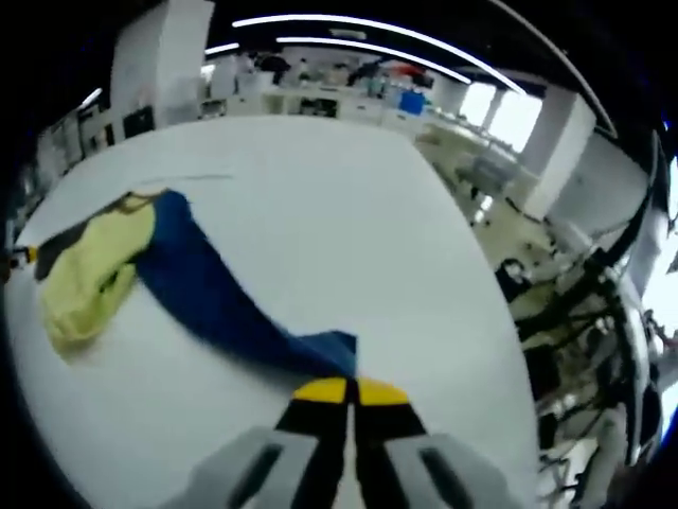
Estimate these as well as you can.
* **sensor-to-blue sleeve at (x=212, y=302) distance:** 0.180 metres
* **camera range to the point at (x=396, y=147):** 0.602 metres
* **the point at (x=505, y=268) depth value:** 1.153 metres
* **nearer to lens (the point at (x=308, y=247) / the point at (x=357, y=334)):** the point at (x=357, y=334)
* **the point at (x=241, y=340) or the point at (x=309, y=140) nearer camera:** the point at (x=241, y=340)
